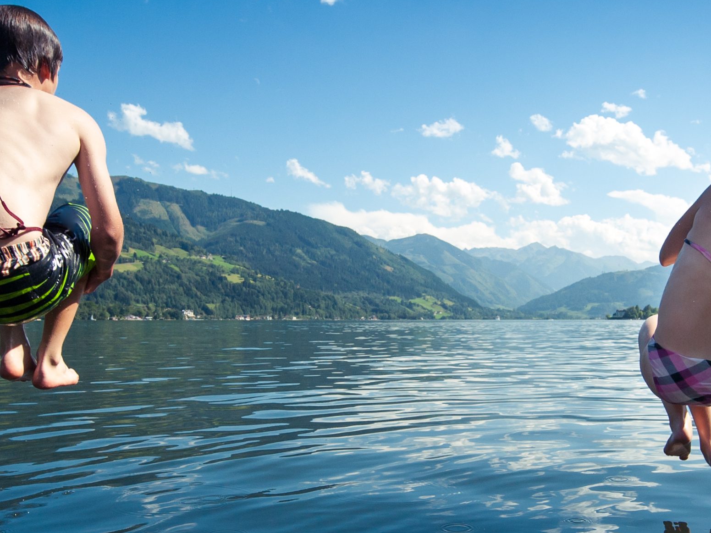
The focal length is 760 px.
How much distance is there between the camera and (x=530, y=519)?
22.7ft

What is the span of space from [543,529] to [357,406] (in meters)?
9.66

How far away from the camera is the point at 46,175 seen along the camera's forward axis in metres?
4.29

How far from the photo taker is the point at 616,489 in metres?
7.95

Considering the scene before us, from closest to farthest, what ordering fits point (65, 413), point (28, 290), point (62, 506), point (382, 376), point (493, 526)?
point (28, 290) → point (493, 526) → point (62, 506) → point (65, 413) → point (382, 376)

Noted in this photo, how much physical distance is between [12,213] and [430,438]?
336 inches

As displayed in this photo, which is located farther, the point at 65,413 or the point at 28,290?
the point at 65,413

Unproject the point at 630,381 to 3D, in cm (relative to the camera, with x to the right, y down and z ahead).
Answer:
(771, 314, 2082)

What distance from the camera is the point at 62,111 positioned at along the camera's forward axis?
172 inches

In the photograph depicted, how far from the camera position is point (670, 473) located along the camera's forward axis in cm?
859

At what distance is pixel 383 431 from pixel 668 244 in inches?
294

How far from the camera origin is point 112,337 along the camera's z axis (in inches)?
2411

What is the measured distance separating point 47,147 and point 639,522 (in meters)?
5.61

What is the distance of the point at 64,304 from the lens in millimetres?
4838

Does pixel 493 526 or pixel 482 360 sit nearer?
pixel 493 526

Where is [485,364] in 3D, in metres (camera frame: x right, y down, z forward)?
(5.20, 3.73, 29.73)

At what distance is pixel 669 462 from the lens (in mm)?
9251

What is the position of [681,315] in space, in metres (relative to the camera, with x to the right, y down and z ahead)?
(2.46, 0.36, 5.51)

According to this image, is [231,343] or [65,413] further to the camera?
[231,343]

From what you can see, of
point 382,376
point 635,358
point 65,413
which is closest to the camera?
point 65,413

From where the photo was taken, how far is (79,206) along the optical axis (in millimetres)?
4792

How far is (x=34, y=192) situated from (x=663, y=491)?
21.6 ft

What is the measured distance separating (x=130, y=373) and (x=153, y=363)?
509 centimetres
